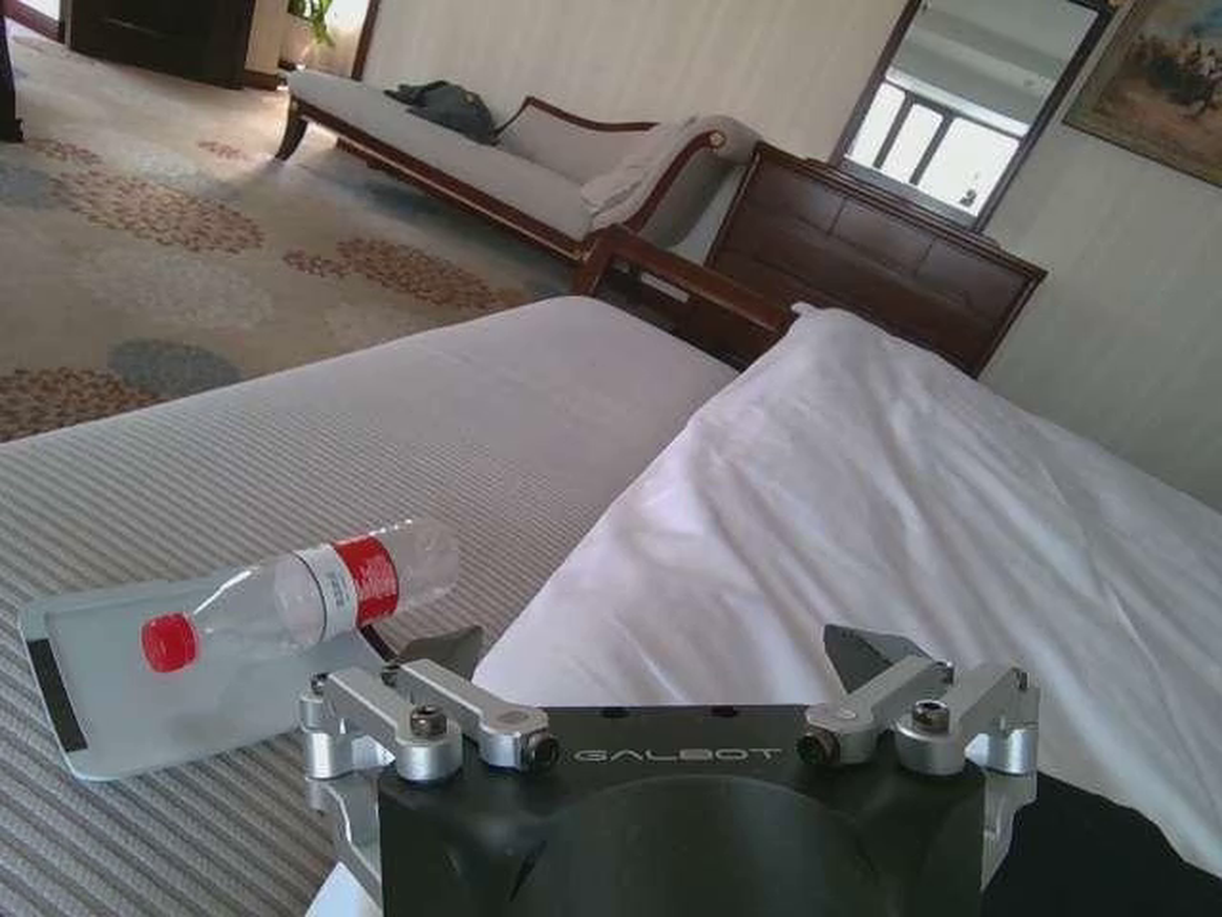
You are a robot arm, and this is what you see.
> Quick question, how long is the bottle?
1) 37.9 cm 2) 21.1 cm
2
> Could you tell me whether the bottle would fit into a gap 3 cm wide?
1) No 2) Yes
1
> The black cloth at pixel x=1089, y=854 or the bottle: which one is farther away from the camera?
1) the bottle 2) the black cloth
1
